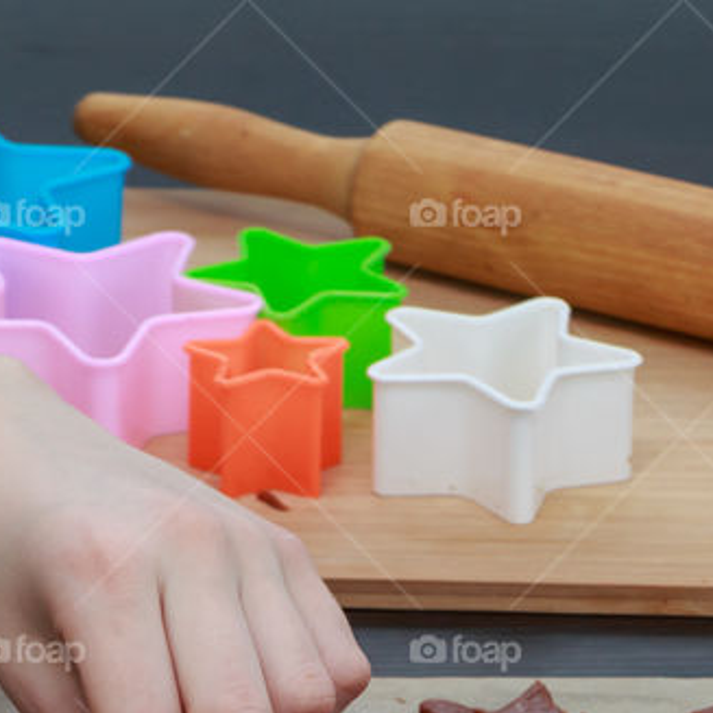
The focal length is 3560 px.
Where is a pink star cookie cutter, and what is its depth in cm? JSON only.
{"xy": [99, 325], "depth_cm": 92.9}
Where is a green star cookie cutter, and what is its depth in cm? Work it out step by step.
Pixel: (321, 295)
Edge pixels: (243, 243), (391, 341)
Span in the image = √((391 - 243)² + (341 - 243)²) = 178 px
True span ≈ 4.7 cm
Distance from the camera = focal length · true span / span in the image = 3560 · 4.7 / 178 = 94.0 cm
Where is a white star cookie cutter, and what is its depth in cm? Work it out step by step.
Pixel: (500, 406)
Edge pixels: (373, 408), (633, 406)
Span in the image = √((633 - 373)² + (408 - 406)²) = 260 px
True span ≈ 6.5 cm
Distance from the camera = focal length · true span / span in the image = 3560 · 6.5 / 260 = 89.0 cm
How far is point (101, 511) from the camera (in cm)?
76.3
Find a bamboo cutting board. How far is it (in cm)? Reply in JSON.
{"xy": [611, 550], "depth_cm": 86.4}
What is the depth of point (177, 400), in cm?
91.1
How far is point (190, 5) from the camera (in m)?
1.151
